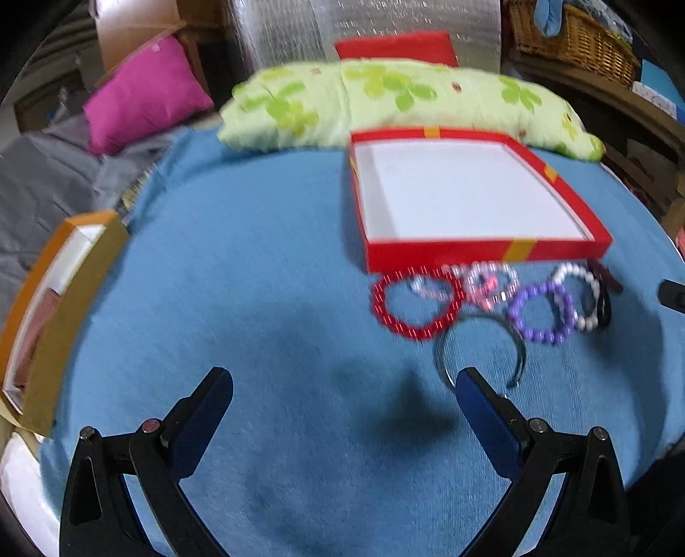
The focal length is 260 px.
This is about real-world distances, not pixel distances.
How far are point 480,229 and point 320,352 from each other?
177 mm

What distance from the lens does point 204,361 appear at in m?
0.17

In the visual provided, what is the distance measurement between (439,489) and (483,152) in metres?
0.41

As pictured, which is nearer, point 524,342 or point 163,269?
point 524,342

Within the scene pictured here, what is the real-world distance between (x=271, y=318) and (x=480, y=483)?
178 mm

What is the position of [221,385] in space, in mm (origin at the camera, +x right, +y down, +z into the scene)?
(-49, 37, 95)

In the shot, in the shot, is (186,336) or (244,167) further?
(244,167)

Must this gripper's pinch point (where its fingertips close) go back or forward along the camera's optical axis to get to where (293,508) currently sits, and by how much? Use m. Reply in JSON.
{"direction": "back", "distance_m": 0.018}

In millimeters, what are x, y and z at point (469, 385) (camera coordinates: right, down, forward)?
(52, 37, 93)

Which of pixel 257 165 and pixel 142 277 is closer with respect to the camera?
pixel 142 277

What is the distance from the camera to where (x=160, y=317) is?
20.5 centimetres

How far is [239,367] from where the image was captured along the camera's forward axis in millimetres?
166

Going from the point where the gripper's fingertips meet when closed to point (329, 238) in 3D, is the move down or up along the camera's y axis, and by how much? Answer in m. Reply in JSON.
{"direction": "up", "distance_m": 0.085}

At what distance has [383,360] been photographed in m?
0.16

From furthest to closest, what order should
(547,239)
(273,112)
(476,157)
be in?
(273,112)
(476,157)
(547,239)

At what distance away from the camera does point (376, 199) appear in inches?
10.10

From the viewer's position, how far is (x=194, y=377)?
0.17 metres

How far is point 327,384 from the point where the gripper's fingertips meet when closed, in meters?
0.03

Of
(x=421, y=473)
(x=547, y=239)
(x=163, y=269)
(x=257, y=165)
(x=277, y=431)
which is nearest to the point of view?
(x=421, y=473)

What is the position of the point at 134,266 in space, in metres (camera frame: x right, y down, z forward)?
(-0.277, -0.037, 0.268)

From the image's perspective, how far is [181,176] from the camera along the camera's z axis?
16.27 inches

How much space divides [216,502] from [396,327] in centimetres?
16.9

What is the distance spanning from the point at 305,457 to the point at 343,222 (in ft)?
0.66

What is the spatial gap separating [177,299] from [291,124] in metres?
0.30

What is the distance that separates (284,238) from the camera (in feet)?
0.80

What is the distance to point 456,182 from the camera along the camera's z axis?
0.863 feet

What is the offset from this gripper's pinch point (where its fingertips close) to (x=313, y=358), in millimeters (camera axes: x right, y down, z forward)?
(-18, 7, 34)
